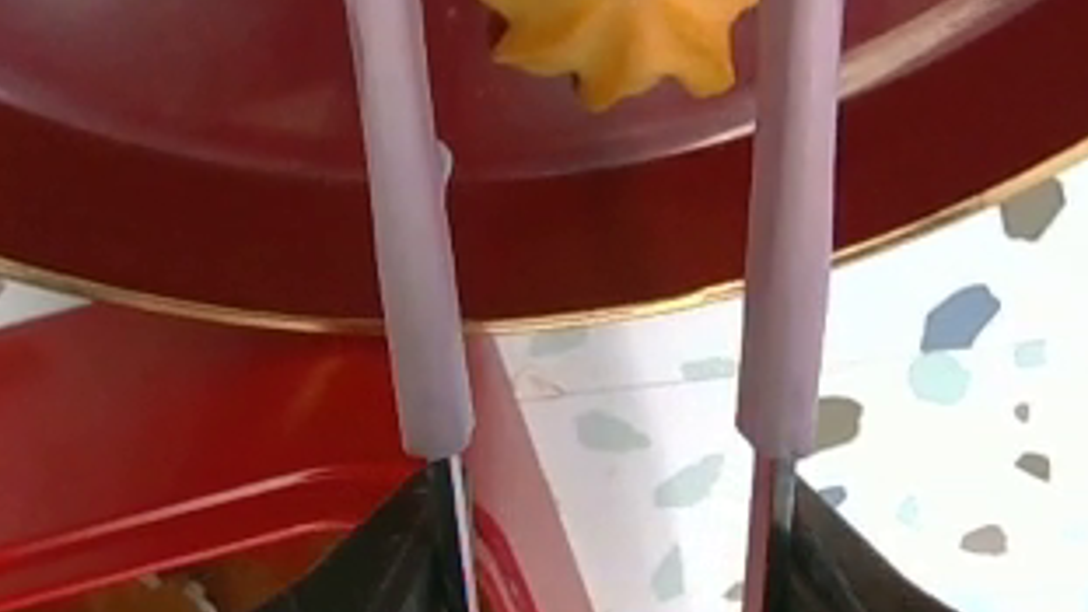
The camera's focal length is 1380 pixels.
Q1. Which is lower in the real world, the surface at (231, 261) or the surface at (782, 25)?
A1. surface at (231, 261)

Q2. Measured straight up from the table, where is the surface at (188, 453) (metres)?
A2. 0.043

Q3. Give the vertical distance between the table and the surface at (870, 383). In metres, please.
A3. 0.000

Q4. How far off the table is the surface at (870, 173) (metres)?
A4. 0.018

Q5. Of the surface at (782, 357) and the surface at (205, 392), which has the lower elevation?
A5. surface at (205, 392)

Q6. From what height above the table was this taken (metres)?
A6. 0.183

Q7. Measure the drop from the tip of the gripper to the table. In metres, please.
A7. 0.075

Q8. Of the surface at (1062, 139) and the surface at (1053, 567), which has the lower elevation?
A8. surface at (1053, 567)

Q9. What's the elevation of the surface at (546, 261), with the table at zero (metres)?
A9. 0.019

